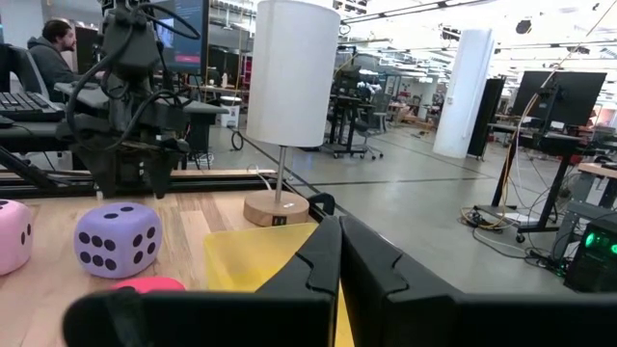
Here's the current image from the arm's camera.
1. Left or right of the claw is the purple die located at (119, 231)?
Left.
2. The purple die located at (119, 231): still ahead of the fingertips after they advance 500 mm in the direction they face? True or false?
False.
